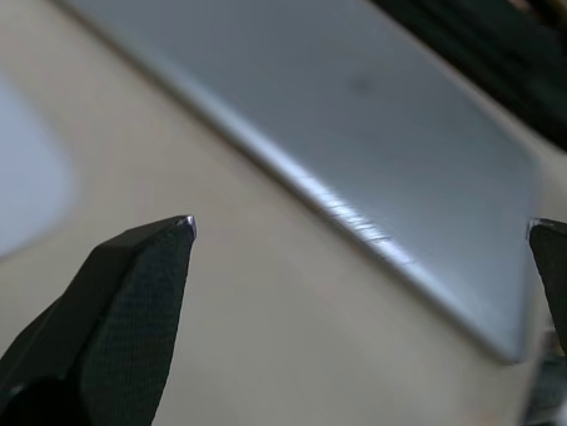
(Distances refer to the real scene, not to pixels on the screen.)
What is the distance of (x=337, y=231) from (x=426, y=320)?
2.48 inches

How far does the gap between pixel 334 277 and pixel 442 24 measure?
14.58 inches

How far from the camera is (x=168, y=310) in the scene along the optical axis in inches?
3.52

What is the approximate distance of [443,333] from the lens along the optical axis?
0.817ft

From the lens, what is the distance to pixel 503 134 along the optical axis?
46.5cm

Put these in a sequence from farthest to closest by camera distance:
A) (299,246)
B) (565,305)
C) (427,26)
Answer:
(427,26)
(299,246)
(565,305)

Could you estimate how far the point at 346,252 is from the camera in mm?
249

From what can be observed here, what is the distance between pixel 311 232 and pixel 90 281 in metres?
0.18

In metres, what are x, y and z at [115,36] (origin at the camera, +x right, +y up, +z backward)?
(-0.082, 0.086, -0.240)

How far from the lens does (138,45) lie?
0.800 feet

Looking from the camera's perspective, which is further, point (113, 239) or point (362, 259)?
point (362, 259)

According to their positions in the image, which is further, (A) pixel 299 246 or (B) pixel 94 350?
(A) pixel 299 246

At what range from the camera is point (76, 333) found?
0.207 feet

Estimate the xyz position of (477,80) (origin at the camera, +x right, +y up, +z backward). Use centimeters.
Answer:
(20.0, 13.6, -49.0)

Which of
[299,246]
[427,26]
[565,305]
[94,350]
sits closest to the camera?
[94,350]

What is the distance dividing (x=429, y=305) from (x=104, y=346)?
21.9 cm

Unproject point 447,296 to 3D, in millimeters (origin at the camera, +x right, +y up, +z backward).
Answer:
(88, -44, -261)

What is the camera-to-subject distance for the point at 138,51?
0.794 feet

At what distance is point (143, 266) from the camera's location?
7.8 centimetres

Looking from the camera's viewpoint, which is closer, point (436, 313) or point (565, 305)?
point (565, 305)

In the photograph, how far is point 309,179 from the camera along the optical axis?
0.25 metres

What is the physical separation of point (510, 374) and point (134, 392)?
0.24 meters

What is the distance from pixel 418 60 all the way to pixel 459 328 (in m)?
0.28
